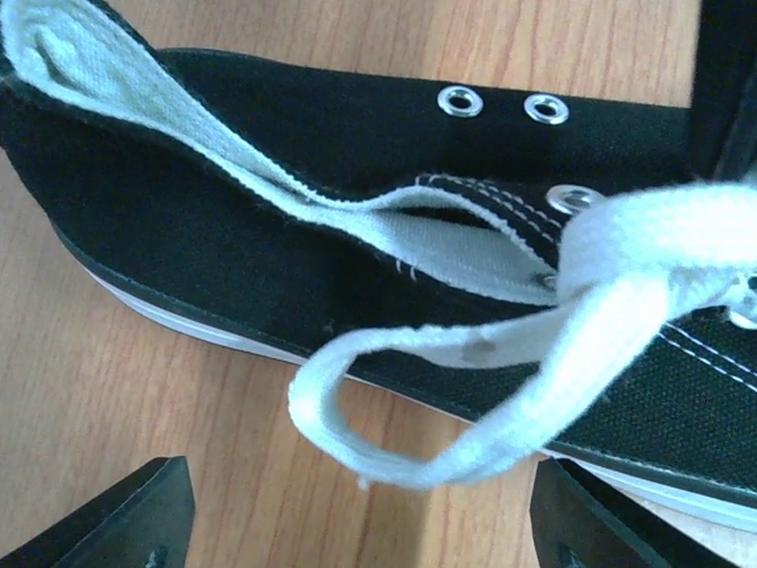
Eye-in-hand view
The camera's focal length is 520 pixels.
### am I lined up on the white sole to within 2.9 centimetres
Reply YES or NO.
NO

### how much sideways and how much vertical for the gripper to target the shoe
No need to be exact. Spell it out.
one centimetre to the right / four centimetres up

### How far in the gripper's pointing direction does the metal eyelet @ (x=457, y=101) lie beyond the fingertips? No need to be exact. Spell it out.
four centimetres

### Distance and direction, both horizontal and vertical, from the gripper's aim to the metal eyelet @ (x=457, y=101)? No need to be exact. Spell it out.
two centimetres to the right / seven centimetres up

### From where this photo was taken, how far away is the white sole? No need to be exact. Spell it out.
eleven centimetres

